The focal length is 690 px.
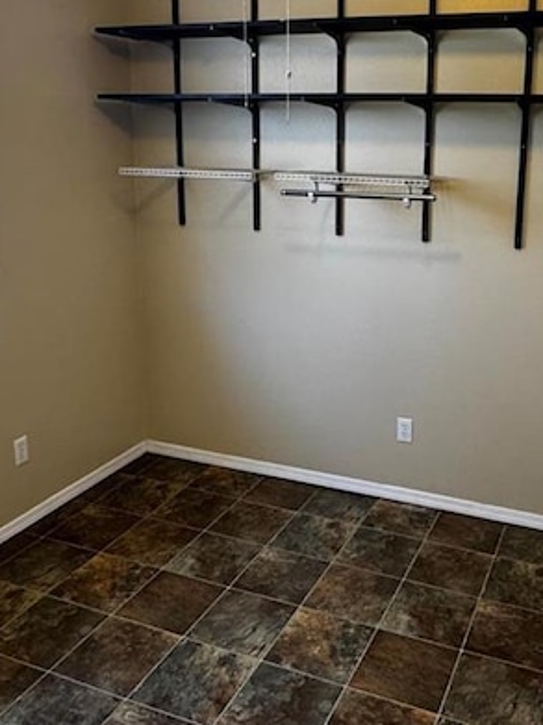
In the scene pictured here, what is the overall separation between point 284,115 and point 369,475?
1758 millimetres

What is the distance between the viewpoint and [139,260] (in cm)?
367

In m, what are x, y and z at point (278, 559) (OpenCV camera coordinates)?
(0.05, 0.79, 2.98)

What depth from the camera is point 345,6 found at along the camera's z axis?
2.81 m

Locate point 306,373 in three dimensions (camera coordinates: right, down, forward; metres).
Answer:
(0.19, 0.04, 3.40)

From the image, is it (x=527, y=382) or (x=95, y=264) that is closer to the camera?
(x=527, y=382)

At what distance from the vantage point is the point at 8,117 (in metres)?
2.87

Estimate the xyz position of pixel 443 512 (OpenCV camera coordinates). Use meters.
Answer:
(0.82, 0.69, 3.24)

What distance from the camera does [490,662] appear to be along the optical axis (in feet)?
7.70

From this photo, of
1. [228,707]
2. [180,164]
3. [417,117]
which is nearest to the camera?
[228,707]

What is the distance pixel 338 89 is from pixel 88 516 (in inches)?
87.8

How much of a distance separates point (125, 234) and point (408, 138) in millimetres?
1528

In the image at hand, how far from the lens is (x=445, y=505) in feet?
10.7

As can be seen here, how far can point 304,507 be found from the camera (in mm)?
3361

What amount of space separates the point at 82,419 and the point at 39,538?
0.57 meters

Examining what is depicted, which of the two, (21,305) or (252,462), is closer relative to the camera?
(21,305)

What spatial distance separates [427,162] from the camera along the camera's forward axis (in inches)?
111

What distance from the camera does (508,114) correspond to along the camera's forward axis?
2.62 meters

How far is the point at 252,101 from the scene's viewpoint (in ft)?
9.72

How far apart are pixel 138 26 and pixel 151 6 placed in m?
0.30

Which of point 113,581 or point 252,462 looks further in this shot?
point 252,462

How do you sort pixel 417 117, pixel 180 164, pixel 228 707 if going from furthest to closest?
1. pixel 180 164
2. pixel 417 117
3. pixel 228 707

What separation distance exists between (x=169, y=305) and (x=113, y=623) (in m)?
1.59
